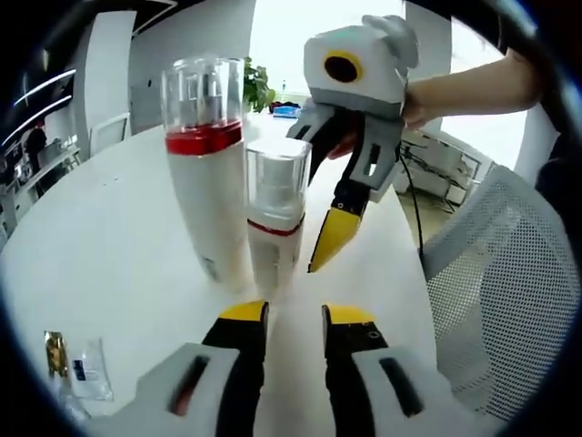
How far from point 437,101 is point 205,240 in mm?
235

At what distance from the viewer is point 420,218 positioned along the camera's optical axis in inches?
66.85

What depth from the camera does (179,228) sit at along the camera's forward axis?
0.670 feet

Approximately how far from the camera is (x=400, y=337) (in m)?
0.123

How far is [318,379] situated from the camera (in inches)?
3.89

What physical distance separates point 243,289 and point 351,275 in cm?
10.3

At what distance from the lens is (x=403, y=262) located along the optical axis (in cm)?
19.4

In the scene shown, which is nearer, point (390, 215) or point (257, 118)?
point (390, 215)

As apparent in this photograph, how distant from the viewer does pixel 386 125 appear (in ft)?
0.403

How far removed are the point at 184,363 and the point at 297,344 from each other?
0.098 metres

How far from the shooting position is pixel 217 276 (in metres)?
0.139

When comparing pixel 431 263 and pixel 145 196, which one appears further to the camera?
pixel 145 196

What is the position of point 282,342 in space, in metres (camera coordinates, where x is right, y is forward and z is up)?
(-0.009, 0.121, -0.092)

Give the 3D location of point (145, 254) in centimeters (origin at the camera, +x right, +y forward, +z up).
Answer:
(-16.8, 16.4, -4.1)

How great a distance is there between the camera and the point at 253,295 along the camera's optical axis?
152 millimetres

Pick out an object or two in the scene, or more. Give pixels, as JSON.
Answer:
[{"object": "white round table", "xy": [109, 228]}]

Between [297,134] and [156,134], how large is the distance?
858 mm

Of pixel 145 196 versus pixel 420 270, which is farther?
pixel 145 196
